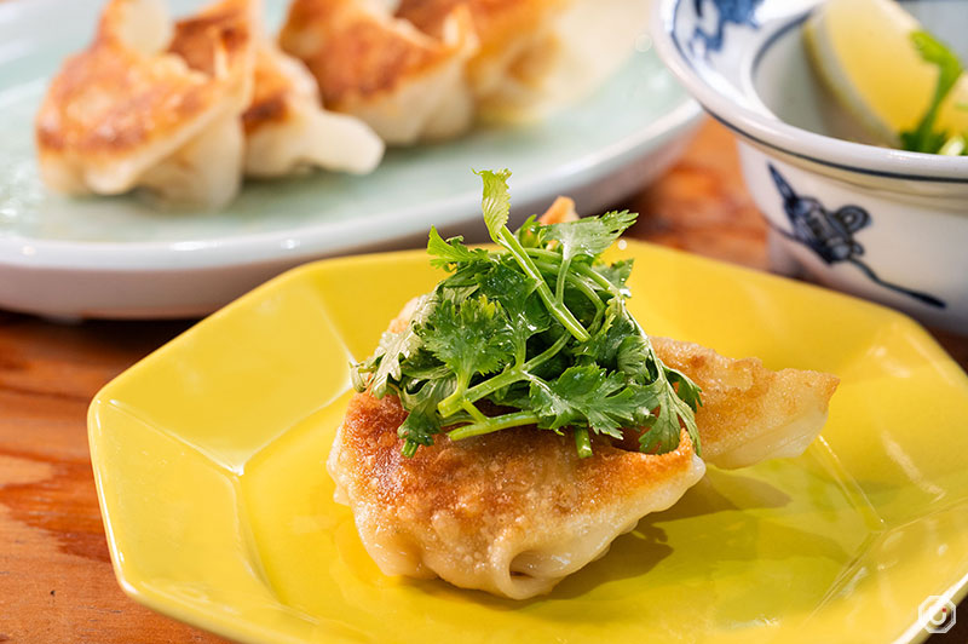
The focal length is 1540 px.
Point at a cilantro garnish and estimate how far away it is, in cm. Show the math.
Location: (530, 341)
Edge pixels: (385, 334), (697, 387)
Size in the image = sqrt((697 - 385)^2 + (387 - 334)^2) = 316 px
True size ≈ 6.2 cm
Distance = focal length * true size / size in the image = 1540 * 6.2 / 316 = 30.2 cm
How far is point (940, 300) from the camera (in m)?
0.36
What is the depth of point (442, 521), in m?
0.29
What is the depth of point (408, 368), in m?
0.30
